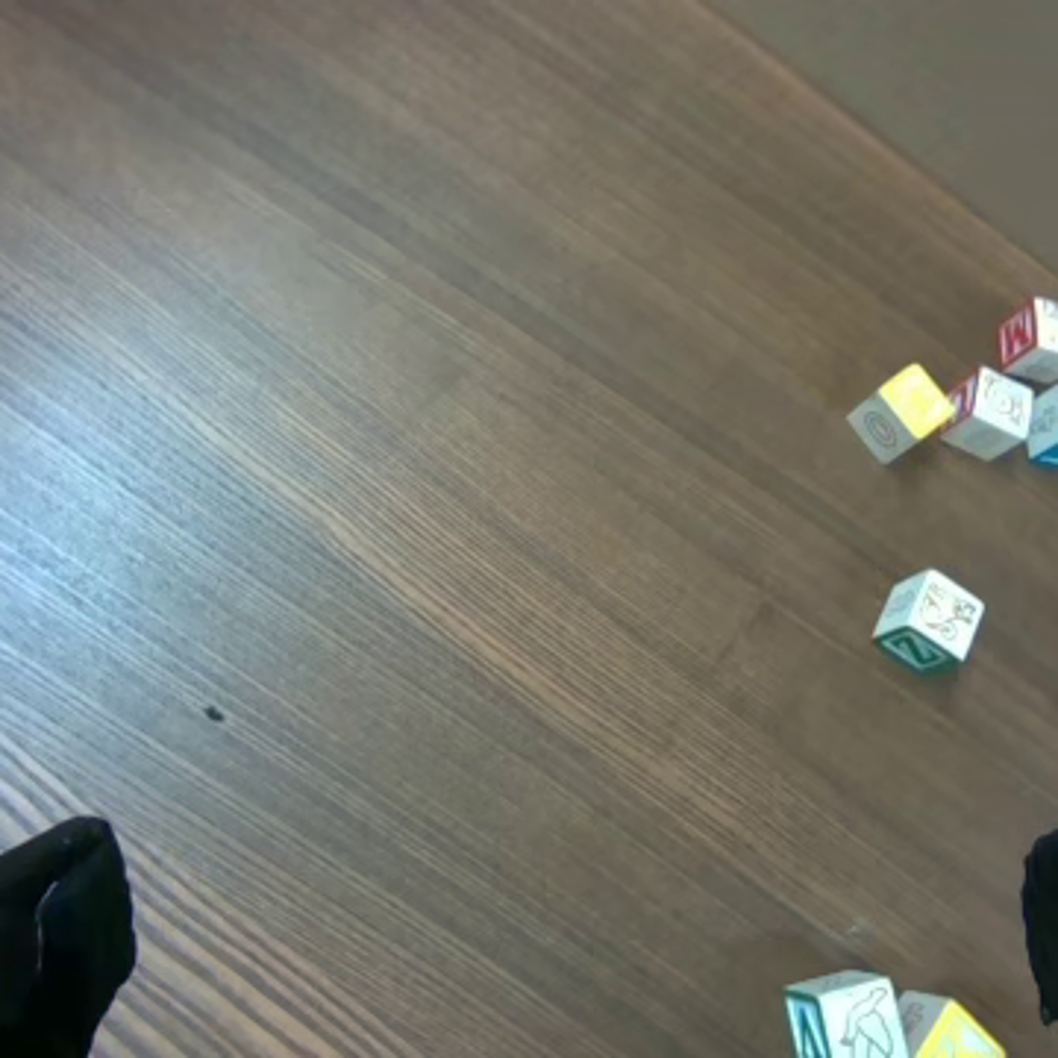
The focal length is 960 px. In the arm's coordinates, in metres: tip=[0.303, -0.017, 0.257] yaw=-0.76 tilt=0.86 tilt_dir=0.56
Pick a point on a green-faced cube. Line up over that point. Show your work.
Green-faced cube: at (936, 612)
Spot straight below the gripper: (379, 892)
Gap right in the image: about 0.219 m
Gap up in the image: about 0.113 m
Image right, in the arm's axes = (cos(yaw), sin(yaw)) = (cos(-0.76), sin(-0.76)) = (0.725, -0.689)
Image up, in the arm's axes = (-sin(yaw), cos(yaw)) = (0.689, 0.725)
Move = gap right * image right + gap up * image up = 0.219 * (0.725, -0.689) + 0.113 * (0.689, 0.725) = (0.237, -0.069) m
Target = tip + move = (0.303, -0.017) + (0.237, -0.069) = (0.540, -0.086) m
Distance to move = sqrt(0.237^2 + (-0.069)^2) = 0.247 m
Lined up before moving (within 0.02 m)? 0.247 >= 0.02, so no
